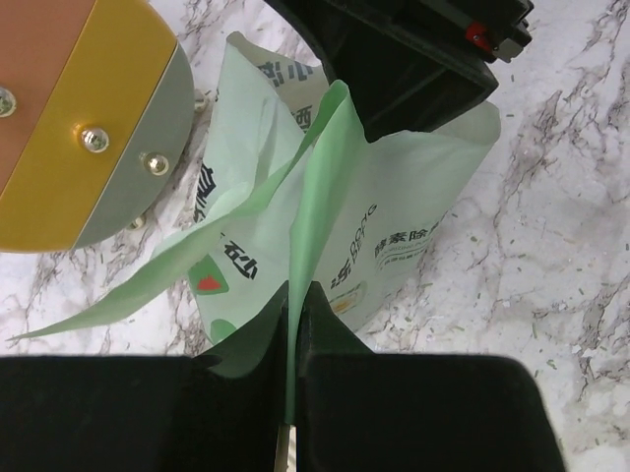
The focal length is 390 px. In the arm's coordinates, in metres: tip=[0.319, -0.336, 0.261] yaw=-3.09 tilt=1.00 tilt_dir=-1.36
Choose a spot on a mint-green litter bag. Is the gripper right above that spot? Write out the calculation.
Mint-green litter bag: pixel (327, 206)
Spot straight below the gripper: (327, 287)
Error right in the picture ≈ 0.015 m
Error up in the picture ≈ 0.027 m
Picture right, in the arm's axes = (cos(yaw), sin(yaw)) = (cos(-3.09), sin(-3.09)) = (-0.999, -0.052)
Picture up, in the arm's axes = (-sin(yaw), cos(yaw)) = (0.052, -0.999)
Move = error right · picture right + error up · picture up = 0.015 · (-0.999, -0.052) + 0.027 · (0.052, -0.999) = (-0.014, -0.028) m
New position = tip + move = (0.319, -0.336) + (-0.014, -0.028) = (0.305, -0.364) m
Length of the move = √((-0.014)² + (-0.028)²) = 0.031 m
Lined up (within 0.02 m)? 0.031 ≥ 0.02, so no
